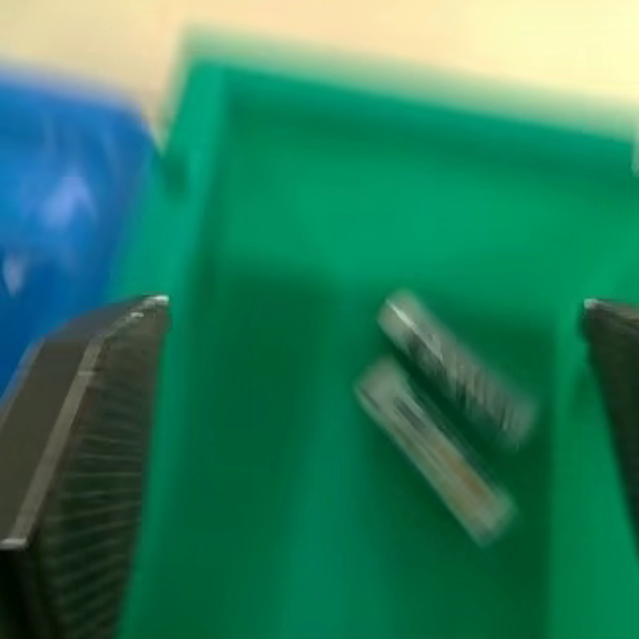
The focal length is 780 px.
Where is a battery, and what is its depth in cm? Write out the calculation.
Pixel: (484, 398)
Opposite edges: (381, 307), (527, 436)
Apparent size = √((527 − 381)² + (436 − 307)²) = 195 px
Real size ≈ 5.1 cm
Depth = focal length × real size ÷ apparent size = 780 × 5.1 ÷ 195 = 20.4 cm
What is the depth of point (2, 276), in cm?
20.1
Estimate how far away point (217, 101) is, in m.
0.175
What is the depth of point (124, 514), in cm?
7.9
